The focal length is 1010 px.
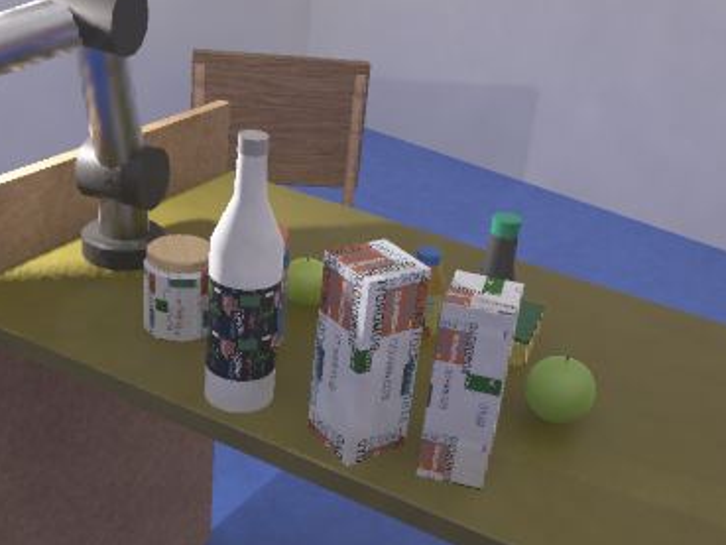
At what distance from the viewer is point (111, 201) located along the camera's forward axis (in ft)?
4.387

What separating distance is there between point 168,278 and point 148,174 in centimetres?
21.5

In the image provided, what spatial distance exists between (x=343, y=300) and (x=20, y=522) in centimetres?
83.2

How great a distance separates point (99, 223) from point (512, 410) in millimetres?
614

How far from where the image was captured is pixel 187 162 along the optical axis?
1643mm

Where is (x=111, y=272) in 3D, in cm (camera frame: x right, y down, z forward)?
(-33.6, 0.0, 135.1)

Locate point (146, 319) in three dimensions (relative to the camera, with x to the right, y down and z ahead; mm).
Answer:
(-259, 57, 1208)

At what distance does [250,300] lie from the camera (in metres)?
1.030

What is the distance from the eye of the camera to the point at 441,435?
0.995 m

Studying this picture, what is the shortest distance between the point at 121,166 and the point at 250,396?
1.309 feet

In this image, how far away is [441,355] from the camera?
95.8cm

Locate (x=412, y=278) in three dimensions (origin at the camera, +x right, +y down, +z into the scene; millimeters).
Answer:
(47, 6, 963)

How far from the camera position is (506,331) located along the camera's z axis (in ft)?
3.053

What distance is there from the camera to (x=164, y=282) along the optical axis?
116.7 centimetres

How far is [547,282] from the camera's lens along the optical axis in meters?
1.465

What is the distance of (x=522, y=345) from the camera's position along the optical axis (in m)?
1.223

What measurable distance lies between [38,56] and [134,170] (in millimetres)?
192
